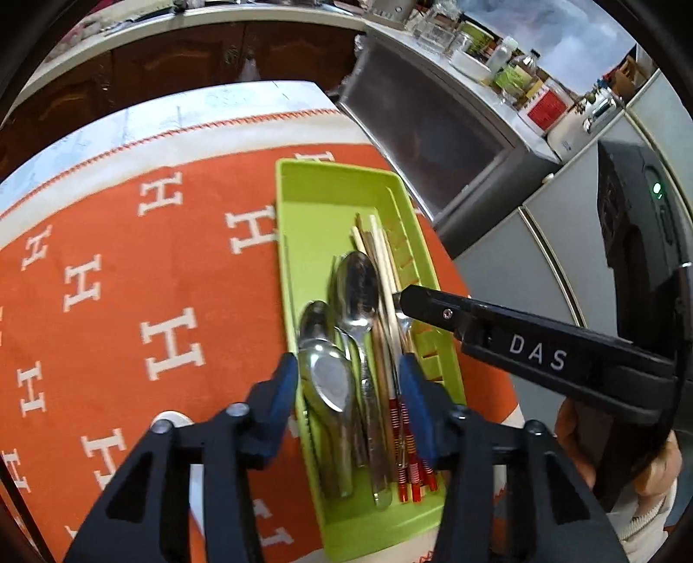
- What distance is there between the lime-green utensil tray @ column 321, row 195 and the orange tablecloth @ column 130, row 269?
- roughly 7.2in
- For the lime-green utensil tray @ column 321, row 195 and the orange tablecloth @ column 130, row 269, whose distance to the camera is larger?
- The lime-green utensil tray is more distant.
- Would you say the point at column 429, row 428 lies more than 5in from where the camera is?
- No
- From the point at column 264, row 300, how far is the point at column 192, row 156?
- My estimate is 7.3in.
- The point at column 404, row 425 is how far from the camera?
- Looks like 7.2in.
- What is the depth value of the point at column 558, row 189?
- The camera is 13.5in from the point at column 558, row 189.
- Can you tell how far the point at column 264, row 300 is from the camera?
- 7.7in, roughly.
- what is distance between the point at column 429, row 428 and the point at column 222, row 419
- It comes to 2.5in.
